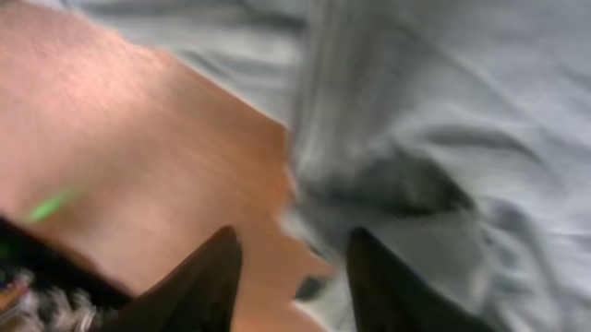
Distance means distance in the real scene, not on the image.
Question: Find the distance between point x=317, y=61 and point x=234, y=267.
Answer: 7.4cm

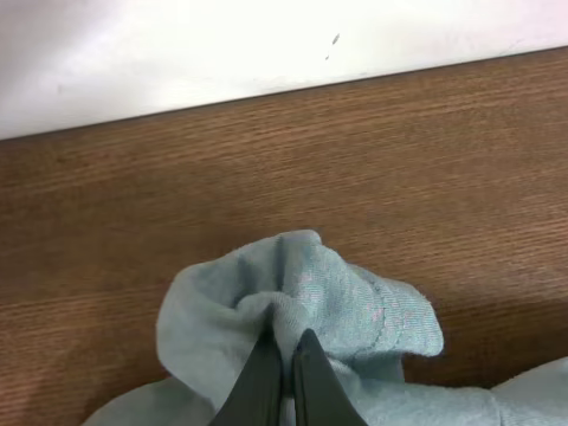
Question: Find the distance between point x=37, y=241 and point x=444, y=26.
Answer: 21.3cm

